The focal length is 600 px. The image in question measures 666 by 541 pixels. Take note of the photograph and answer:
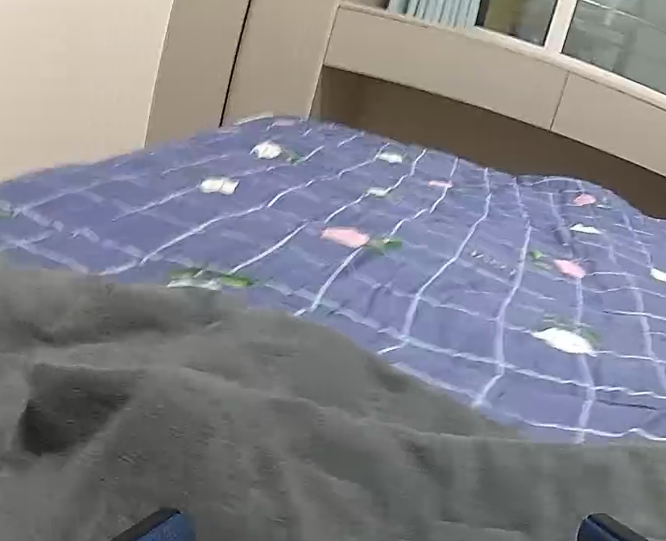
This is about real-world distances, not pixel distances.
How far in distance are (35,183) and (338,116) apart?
1496mm

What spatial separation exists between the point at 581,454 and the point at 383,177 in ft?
2.327

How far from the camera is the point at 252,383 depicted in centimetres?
25.0

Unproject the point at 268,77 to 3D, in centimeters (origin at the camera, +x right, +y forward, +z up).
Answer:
(-20.5, 180.2, 60.3)

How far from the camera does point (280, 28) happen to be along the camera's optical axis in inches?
68.83

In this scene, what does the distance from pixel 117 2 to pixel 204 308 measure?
1609mm

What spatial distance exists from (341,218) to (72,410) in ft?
1.517

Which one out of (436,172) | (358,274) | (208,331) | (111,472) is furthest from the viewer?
(436,172)

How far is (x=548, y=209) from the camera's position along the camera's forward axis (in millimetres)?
993

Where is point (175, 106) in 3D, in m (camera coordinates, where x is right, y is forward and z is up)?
(-0.522, 1.913, 0.556)

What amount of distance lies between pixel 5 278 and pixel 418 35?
160.9 centimetres

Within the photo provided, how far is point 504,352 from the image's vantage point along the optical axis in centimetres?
41.1

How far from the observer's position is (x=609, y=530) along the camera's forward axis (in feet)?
0.348

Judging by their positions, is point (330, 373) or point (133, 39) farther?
point (133, 39)

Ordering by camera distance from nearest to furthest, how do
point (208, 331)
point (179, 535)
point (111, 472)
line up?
point (179, 535), point (111, 472), point (208, 331)

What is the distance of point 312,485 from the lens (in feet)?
0.551

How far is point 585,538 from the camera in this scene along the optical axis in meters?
0.114

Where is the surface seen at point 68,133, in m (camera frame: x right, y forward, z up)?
(-0.757, 1.590, 0.417)

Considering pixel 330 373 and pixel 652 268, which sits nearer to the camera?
pixel 330 373

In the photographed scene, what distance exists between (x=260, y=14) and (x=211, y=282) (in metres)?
1.579

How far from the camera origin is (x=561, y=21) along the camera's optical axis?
6.908 feet

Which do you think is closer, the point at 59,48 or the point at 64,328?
the point at 64,328

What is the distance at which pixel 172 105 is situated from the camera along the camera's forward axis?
6.276 feet
